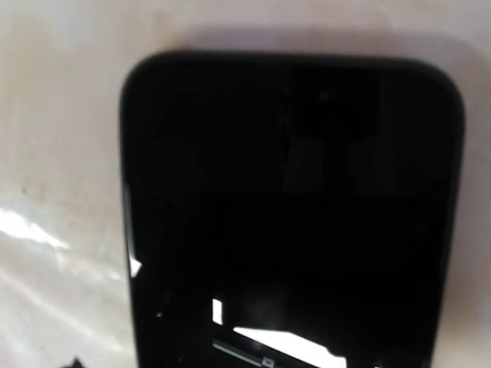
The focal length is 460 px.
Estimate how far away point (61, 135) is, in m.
0.108
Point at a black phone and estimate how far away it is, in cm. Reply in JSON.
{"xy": [292, 179], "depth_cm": 9.8}
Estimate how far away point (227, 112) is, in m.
0.098
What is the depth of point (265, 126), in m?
0.097
